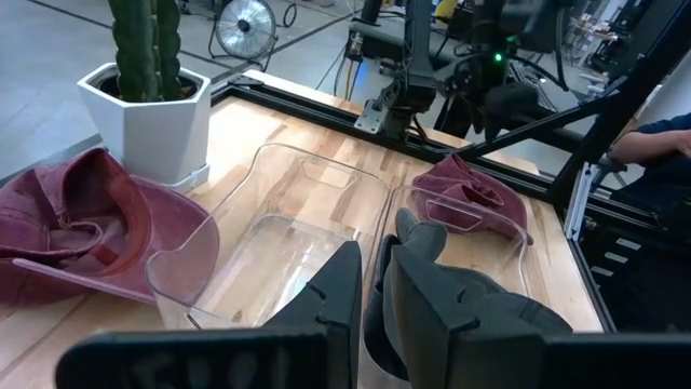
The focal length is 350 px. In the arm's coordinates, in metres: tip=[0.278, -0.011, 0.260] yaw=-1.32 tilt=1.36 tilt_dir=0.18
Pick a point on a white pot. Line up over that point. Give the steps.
White pot: at (154, 133)
Going straight down, the gripper lands: below the picture
Error right in the picture ~ -0.207 m
Error up in the picture ~ 0.306 m
Picture right, in the arm's axes = (cos(yaw), sin(yaw)) = (cos(-1.32), sin(-1.32)) = (0.248, -0.969)
Picture up, in the arm's axes = (-sin(yaw), cos(yaw)) = (0.969, 0.248)
Move = error right * picture right + error up * picture up = -0.207 * (0.248, -0.969) + 0.306 * (0.969, 0.248) = (0.245, 0.276) m
Goal = tip + move = (0.278, -0.011) + (0.245, 0.276) = (0.523, 0.265) m
Length of the move = sqrt(0.245**2 + 0.276**2) = 0.369 m
Lined up to begin with (within 0.02 m)? 0.369 >= 0.02, so no
